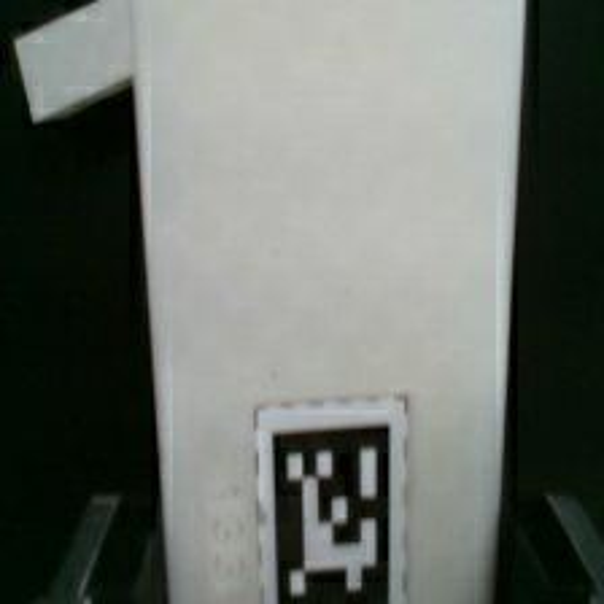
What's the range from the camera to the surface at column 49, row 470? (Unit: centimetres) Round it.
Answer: Roughly 25 cm
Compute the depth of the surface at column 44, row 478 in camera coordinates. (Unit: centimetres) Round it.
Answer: Roughly 25 cm
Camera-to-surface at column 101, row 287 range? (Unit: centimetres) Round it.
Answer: Roughly 23 cm
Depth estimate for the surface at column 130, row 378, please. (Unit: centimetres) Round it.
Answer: Roughly 24 cm
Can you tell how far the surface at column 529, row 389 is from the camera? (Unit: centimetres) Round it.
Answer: Roughly 25 cm
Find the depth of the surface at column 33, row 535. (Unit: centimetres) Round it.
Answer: Roughly 25 cm
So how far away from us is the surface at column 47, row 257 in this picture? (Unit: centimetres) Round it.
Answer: Roughly 23 cm
